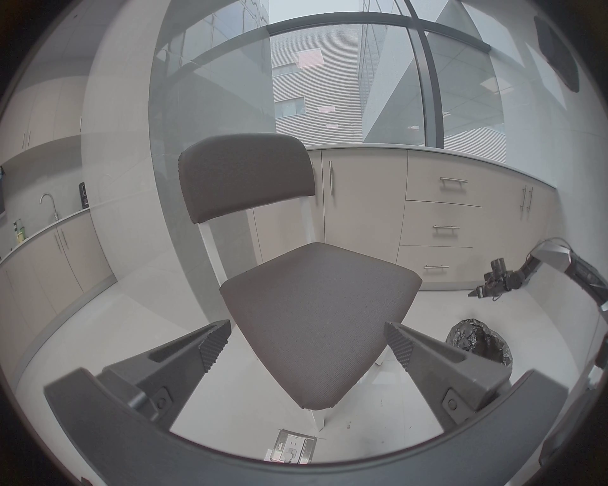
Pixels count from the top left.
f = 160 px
I want the one farther from the camera, the spot at (x=254, y=302) or the spot at (x=391, y=373).
[A] the spot at (x=391, y=373)
[B] the spot at (x=254, y=302)
Answer: [A]
Okay, how far behind the spot at (x=155, y=275) does the spot at (x=274, y=223) sit?
[A] 137cm
[B] 293cm
[C] 30cm
[D] 64cm
Answer: [C]
What's the range from the camera to the spot at (x=309, y=192)?
[A] 18cm
[B] 54cm
[C] 26cm
[D] 37cm
Answer: [B]
what is distance of the spot at (x=448, y=166) to the camera
[A] 103cm
[B] 54cm
Answer: [B]
Please compute the straight-line distance between the spot at (x=448, y=166) and the spot at (x=309, y=192).
[A] 20cm
[B] 65cm
[C] 36cm
Answer: [B]
Need depth of the spot at (x=373, y=132) from the camera.
[A] 55cm
[B] 102cm
[C] 187cm
[D] 343cm
Answer: [B]
